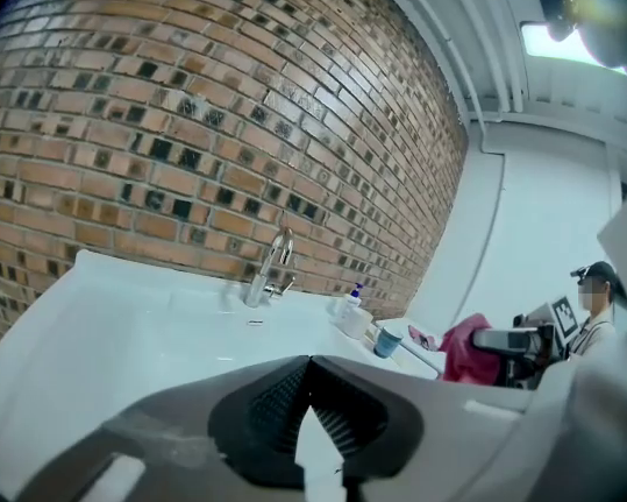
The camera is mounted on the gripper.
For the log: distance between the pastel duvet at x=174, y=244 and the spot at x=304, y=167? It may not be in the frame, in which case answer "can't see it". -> can't see it
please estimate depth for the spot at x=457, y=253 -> 1181 mm
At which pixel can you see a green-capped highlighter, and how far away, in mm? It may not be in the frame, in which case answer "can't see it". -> can't see it
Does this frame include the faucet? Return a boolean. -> true
